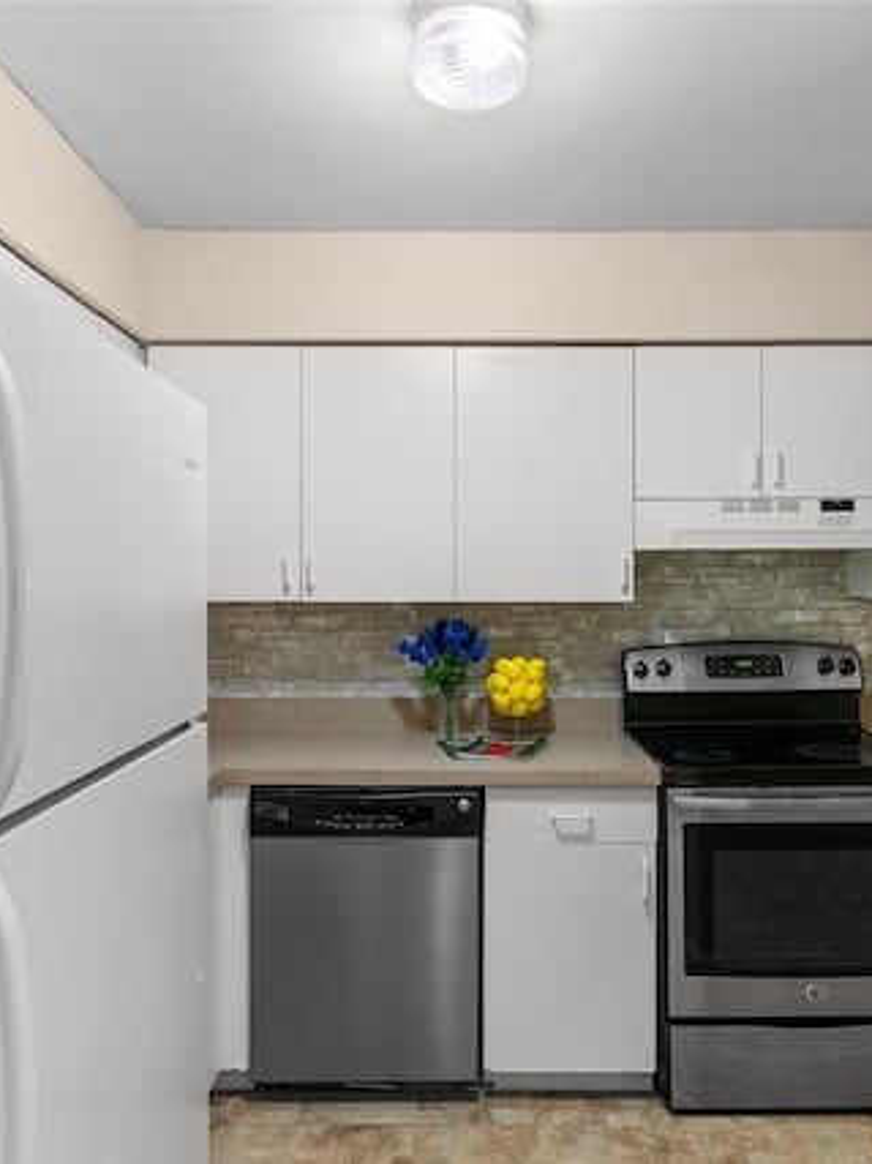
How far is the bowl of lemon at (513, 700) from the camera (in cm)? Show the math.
Edges: (516, 655), (516, 736)
Real size ~ 23.5 cm
Size in pixels = 736 - 655 = 81 px
Focal length ~ 1100 px
Depth = focal length * real size / size in pixels = 1100 * 23.5 / 81 = 319.1 cm
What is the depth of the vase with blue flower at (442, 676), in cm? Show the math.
Edges: (404, 635), (457, 743)
Real size ~ 34.5 cm
Size in pixels = sqrt((457 - 404)**2 + (743 - 635)**2) = 120 px
Depth = focal length * real size / size in pixels = 1100 * 34.5 / 120 = 316.2 cm
